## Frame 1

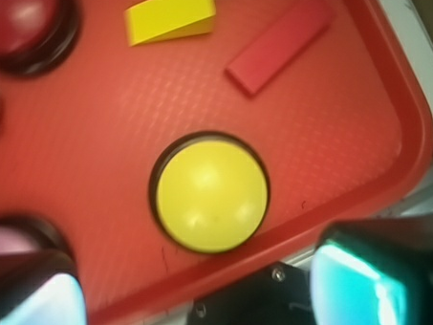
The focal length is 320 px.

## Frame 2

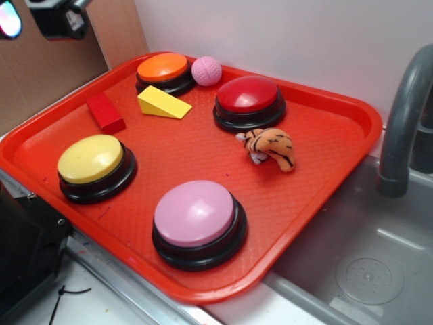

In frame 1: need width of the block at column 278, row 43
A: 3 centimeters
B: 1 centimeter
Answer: A
